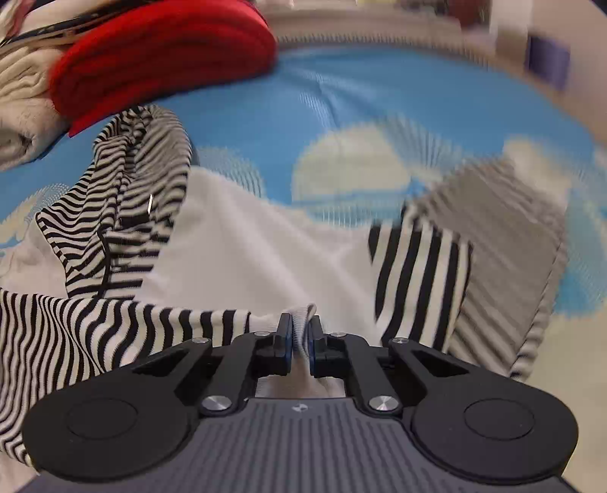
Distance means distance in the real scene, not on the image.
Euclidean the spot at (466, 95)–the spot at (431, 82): 0.087 meters
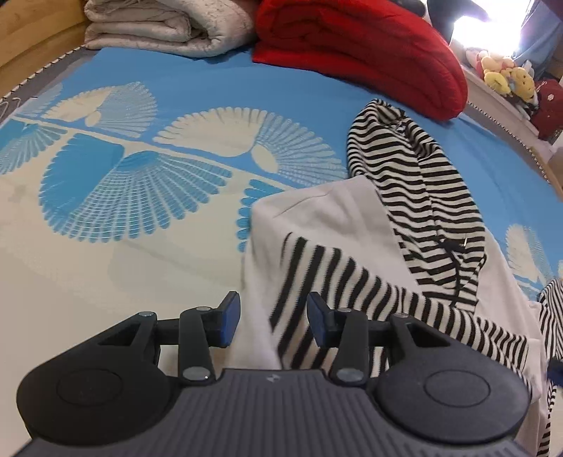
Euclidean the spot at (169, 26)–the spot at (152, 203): 0.547 meters
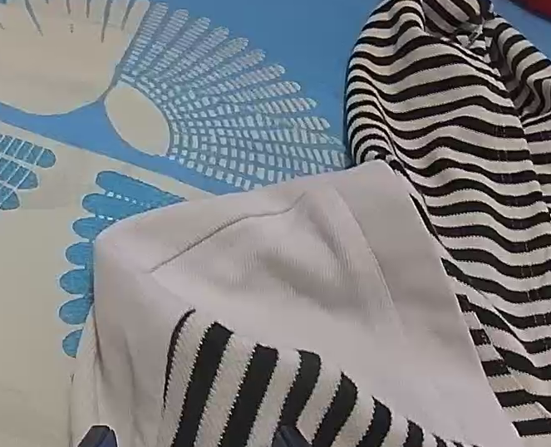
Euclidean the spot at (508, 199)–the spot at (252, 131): 0.152 meters
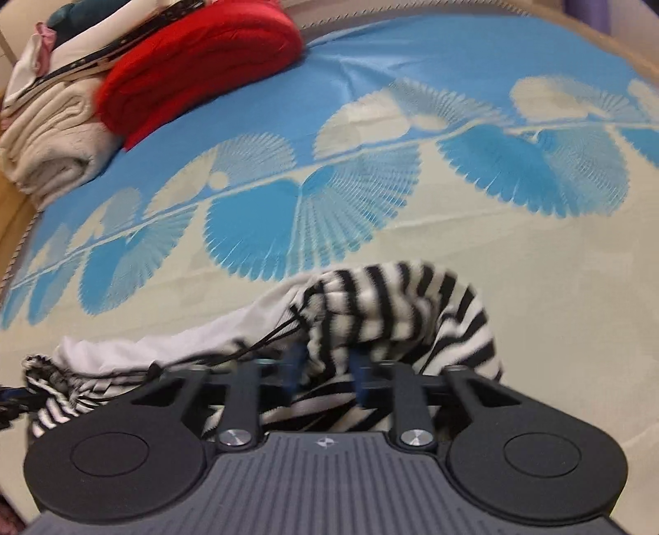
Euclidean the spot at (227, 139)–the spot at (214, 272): 0.311 meters
